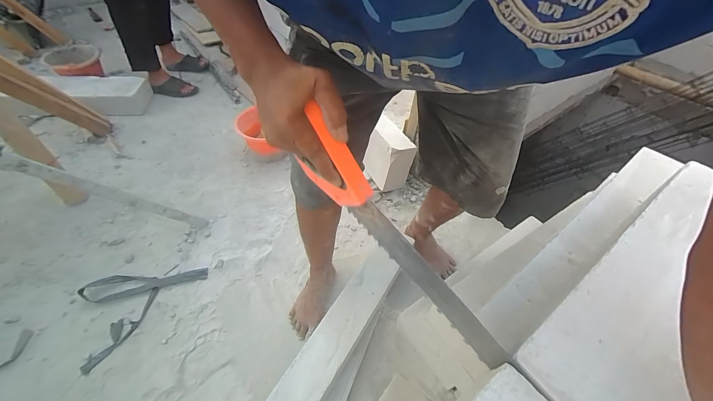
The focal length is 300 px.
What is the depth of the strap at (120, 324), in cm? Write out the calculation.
Opposite edges: (80, 370), (207, 268)
Physical span ≈ 49.3 cm
Apparent span = √((207 − 80)² + (370 − 268)²) = 163 px
Distance = focal length × physical span ÷ apparent span = 300 × 49.3 ÷ 163 = 90.7 cm
